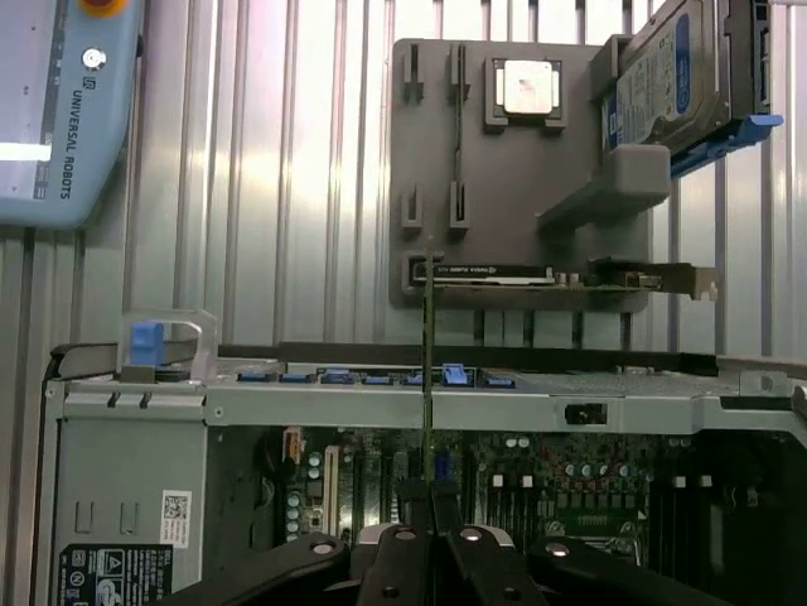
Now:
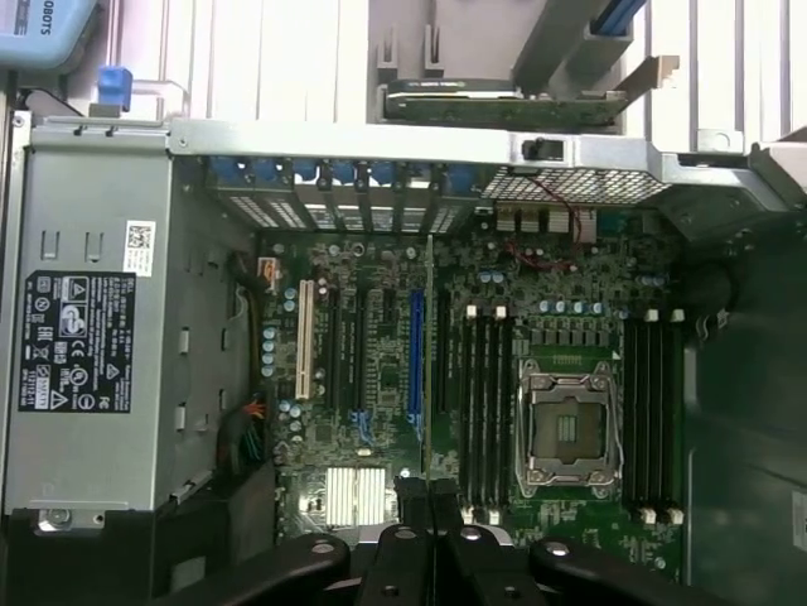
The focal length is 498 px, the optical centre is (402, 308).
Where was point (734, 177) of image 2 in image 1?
[777, 420]
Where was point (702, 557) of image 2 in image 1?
out of view
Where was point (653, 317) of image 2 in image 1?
[681, 484]
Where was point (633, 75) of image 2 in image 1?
[668, 268]
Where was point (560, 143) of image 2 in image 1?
[604, 406]
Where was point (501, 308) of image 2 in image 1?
[527, 478]
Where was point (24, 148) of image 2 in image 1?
[57, 420]
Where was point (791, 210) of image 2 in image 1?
out of view
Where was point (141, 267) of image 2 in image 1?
[178, 538]
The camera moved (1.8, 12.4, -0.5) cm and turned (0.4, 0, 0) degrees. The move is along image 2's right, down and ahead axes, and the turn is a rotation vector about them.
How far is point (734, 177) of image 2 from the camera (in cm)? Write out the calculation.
Match in image 1: (777, 420)
Lens distortion: small
Without the rotation = (777, 420) rotated by (-0.4, 0, 0) degrees = (778, 424)
Parallax in y = 424 − 177 = 247 px
Pixels from centre = 424 − 308 = 116 px
Depth = (focal length × move down − pixels from centre × move ahead) ÷ parallax = (498 × 12.4 − 116 × (-0.5)) ÷ 247 = (6175.2 − (-58)) ÷ 247 = 6233.2 ÷ 247 = 25.2 cm
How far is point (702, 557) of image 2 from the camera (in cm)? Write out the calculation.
Match in image 1: out of view, so can't triangulate
Depth ≈ 34.9 cm
